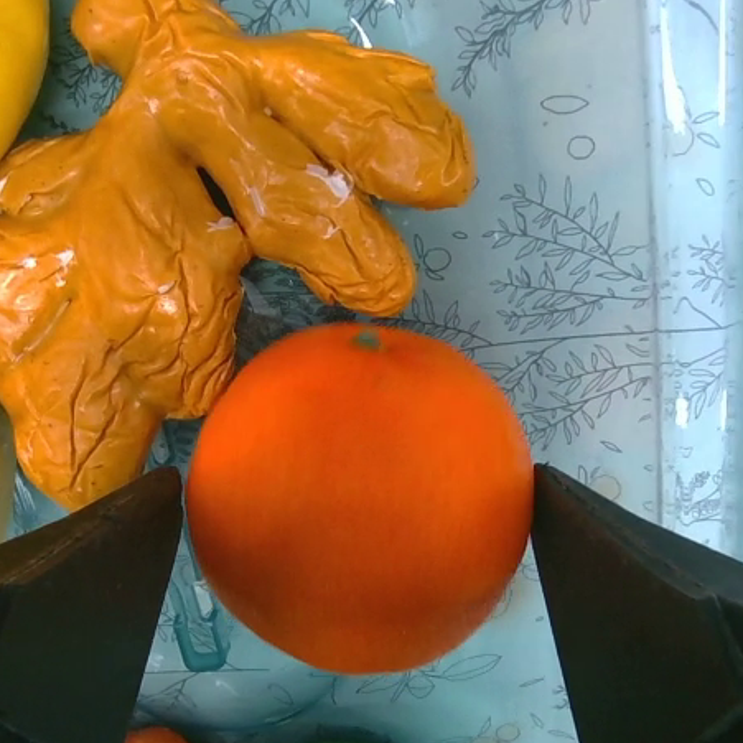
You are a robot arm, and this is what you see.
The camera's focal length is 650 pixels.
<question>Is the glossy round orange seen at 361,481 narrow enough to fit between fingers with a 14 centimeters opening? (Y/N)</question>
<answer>Y</answer>
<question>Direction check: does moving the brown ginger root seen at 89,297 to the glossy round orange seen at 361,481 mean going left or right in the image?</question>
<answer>right</answer>
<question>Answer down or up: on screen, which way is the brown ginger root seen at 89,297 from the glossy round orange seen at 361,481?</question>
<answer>up</answer>
